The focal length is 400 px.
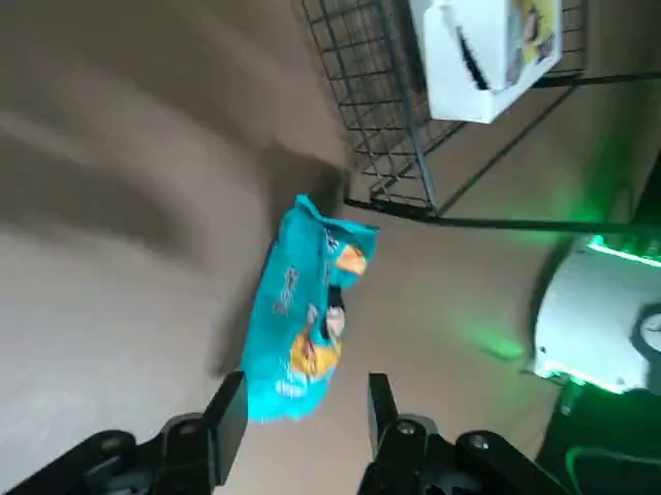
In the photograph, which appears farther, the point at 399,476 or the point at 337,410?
the point at 337,410

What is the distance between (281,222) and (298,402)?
0.094 metres

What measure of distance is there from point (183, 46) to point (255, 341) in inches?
5.44

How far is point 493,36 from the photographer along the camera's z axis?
192 millimetres

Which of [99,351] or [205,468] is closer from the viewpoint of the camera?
[205,468]

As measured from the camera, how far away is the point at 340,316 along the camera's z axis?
0.674ft

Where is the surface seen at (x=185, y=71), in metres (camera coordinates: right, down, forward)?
(-0.061, -0.074, 0.165)

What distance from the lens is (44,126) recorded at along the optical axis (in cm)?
14.0

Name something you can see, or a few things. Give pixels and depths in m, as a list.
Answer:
- teal chips packet [304, 309]: 0.196 m

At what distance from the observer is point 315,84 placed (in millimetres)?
205

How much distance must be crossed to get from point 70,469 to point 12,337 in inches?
3.42

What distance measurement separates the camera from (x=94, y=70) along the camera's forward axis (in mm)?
145

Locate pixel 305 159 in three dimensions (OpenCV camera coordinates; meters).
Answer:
(-0.014, -0.048, 0.213)

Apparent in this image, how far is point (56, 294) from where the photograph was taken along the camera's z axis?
0.156 metres

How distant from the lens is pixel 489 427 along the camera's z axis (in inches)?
18.34

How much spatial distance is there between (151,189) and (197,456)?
115 millimetres

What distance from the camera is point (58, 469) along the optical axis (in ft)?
0.298

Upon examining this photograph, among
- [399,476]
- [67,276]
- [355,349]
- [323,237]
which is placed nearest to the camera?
[399,476]
